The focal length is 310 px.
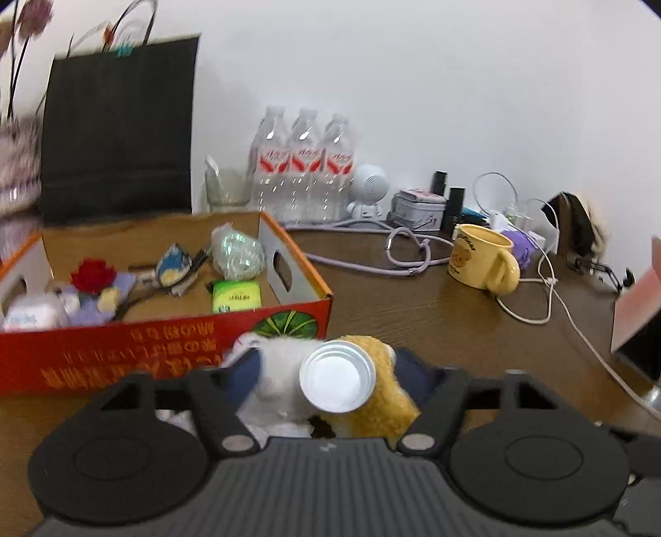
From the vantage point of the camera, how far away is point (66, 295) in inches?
10.29

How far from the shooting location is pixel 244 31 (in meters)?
0.398

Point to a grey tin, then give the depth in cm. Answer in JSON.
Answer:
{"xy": [419, 209], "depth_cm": 64.6}

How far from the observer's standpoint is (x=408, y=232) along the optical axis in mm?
561

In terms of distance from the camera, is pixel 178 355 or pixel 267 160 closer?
pixel 178 355

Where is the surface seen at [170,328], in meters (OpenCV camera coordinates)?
(-0.103, 0.033, 0.179)

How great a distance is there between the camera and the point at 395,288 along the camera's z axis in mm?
406

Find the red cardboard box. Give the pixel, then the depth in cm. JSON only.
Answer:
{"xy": [124, 351], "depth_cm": 17.2}

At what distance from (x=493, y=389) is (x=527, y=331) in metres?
0.336

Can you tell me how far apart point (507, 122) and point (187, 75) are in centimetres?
82.7

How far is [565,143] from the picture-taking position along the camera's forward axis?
0.845 metres

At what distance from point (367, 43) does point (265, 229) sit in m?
0.451

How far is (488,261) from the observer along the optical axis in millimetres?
412

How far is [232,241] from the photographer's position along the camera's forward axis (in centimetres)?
35.0

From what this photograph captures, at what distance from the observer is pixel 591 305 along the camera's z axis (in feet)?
1.444

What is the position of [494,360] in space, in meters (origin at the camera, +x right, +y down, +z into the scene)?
(0.176, 0.089, 0.287)

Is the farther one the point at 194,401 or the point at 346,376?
the point at 346,376

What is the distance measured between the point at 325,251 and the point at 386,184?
214 millimetres

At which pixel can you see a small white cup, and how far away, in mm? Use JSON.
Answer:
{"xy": [338, 377], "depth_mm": 150}

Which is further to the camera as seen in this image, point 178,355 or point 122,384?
point 178,355
